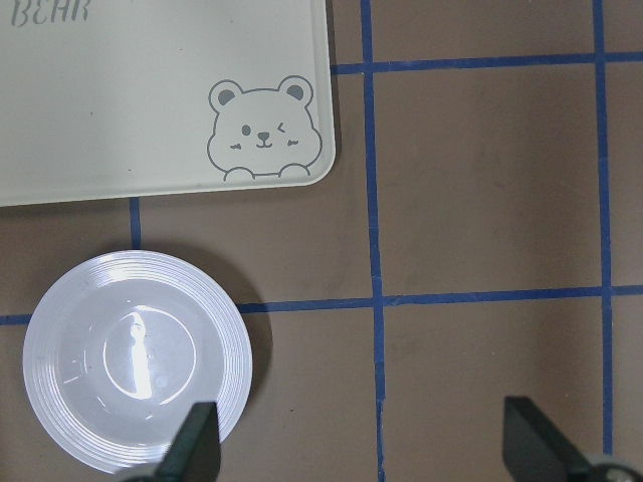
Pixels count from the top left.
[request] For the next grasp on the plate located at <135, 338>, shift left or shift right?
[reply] Left, that's it.
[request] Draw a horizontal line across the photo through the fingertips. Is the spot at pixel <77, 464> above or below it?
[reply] In the photo, the spot at pixel <77, 464> is below the fingertips.
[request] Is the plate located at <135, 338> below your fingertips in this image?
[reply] No.
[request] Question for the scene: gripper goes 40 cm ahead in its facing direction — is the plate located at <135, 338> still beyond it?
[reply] No.
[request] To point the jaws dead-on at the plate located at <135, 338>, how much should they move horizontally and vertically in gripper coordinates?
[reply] It's 20.6 cm left and 7.1 cm down.
